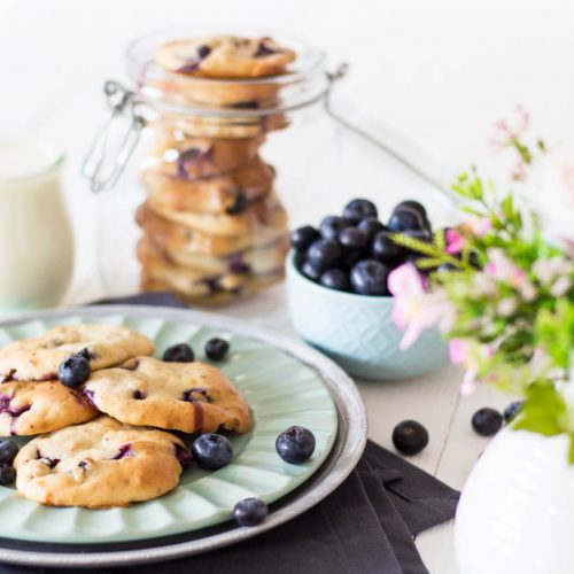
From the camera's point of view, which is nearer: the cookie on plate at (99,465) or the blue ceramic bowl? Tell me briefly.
The cookie on plate sits closer.
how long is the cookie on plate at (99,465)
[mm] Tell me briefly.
Around 69 mm, longest side.
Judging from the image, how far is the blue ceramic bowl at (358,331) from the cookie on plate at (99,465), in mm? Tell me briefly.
Roughly 174 mm.
